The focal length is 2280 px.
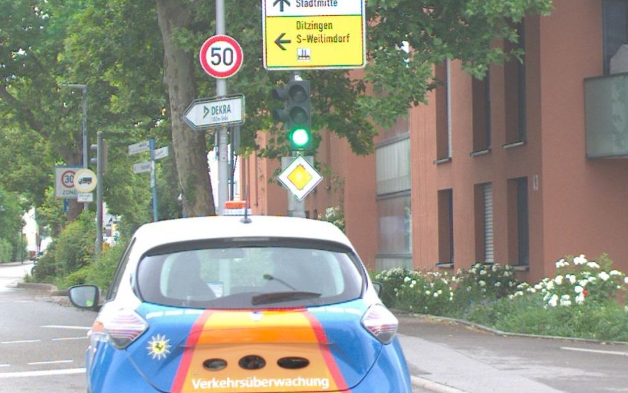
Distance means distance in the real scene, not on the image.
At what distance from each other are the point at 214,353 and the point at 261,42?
20545mm

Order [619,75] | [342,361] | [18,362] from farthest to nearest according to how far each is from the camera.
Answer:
1. [619,75]
2. [18,362]
3. [342,361]

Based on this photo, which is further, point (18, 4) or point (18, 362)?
point (18, 4)

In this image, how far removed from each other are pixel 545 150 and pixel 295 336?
26.8m

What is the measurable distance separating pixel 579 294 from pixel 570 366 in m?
7.92

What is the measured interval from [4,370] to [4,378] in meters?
1.01

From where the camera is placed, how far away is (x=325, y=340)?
1124 cm

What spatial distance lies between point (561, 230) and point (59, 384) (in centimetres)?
1599

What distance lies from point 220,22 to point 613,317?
12041mm

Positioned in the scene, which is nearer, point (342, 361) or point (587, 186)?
point (342, 361)

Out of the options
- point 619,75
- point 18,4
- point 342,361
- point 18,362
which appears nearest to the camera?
point 342,361

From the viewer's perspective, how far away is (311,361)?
36.7ft

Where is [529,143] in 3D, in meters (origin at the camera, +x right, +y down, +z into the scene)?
(3.69, -0.90, 38.93)

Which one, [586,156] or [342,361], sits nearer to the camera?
[342,361]

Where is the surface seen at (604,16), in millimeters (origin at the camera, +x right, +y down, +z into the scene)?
(4646, -2844, 36456)

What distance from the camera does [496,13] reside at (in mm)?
31504

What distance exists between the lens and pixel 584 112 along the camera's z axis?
119ft

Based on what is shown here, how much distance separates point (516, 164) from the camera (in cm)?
4012

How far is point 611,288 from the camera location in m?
29.5

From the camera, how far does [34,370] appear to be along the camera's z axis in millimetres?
24237

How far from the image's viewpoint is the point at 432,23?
105 ft

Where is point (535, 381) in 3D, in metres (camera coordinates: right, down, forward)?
(1.95, 1.61, 20.00)

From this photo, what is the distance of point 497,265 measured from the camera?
37.7m
